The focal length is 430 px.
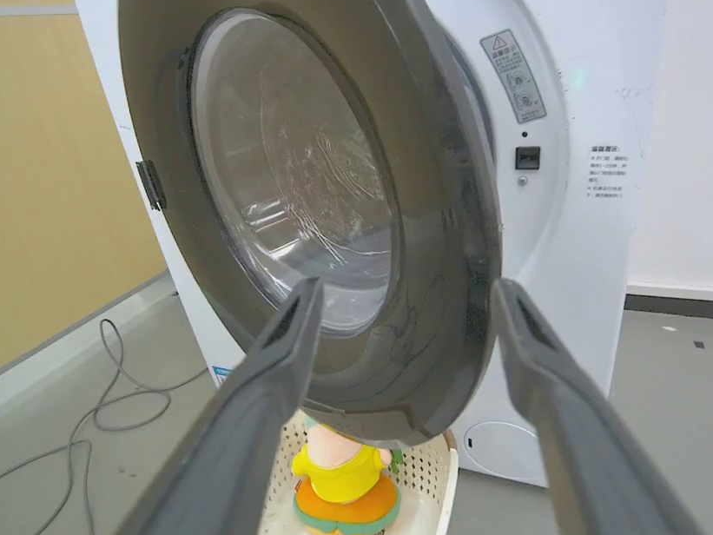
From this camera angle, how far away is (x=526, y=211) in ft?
1.351

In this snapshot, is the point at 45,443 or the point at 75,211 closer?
the point at 45,443

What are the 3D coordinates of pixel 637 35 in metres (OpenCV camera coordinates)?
(0.210, -0.175, 0.295)

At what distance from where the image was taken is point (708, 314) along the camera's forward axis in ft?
2.695

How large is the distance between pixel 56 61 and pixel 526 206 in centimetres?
110.8

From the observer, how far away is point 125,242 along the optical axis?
1209 millimetres

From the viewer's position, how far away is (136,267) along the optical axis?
125.0 centimetres

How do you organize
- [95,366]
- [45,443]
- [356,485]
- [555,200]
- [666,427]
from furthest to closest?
[95,366], [45,443], [666,427], [356,485], [555,200]

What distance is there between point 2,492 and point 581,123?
105.5 cm

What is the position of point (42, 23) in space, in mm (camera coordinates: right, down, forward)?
(-684, -533, 969)

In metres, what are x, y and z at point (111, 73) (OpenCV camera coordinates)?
(-0.295, -0.235, 0.538)

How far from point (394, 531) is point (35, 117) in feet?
3.626

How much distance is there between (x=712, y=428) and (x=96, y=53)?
1.023m

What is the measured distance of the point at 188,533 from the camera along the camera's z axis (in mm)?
56

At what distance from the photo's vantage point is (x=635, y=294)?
86.9 cm

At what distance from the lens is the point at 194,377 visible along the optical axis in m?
0.983

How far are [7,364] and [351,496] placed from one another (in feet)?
2.948

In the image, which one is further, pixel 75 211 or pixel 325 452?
pixel 75 211

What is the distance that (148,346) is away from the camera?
1.128m

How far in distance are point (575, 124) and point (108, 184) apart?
1153 mm

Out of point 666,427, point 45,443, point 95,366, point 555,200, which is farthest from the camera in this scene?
point 95,366

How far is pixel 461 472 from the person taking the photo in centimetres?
63.5

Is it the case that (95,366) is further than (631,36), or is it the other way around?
(95,366)
